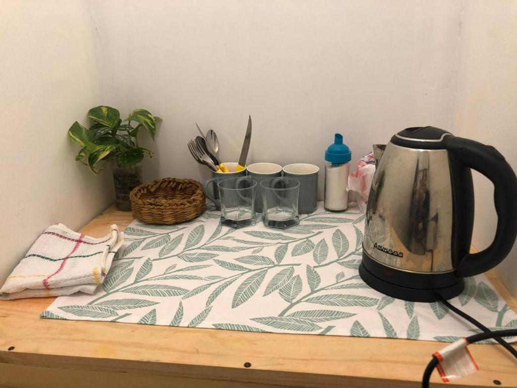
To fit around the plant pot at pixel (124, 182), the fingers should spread 6.2 centimetres.
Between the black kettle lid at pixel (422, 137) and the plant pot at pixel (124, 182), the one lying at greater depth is the plant pot.
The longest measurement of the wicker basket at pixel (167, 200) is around 15.5 centimetres.
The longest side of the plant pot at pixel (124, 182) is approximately 10.2 centimetres.
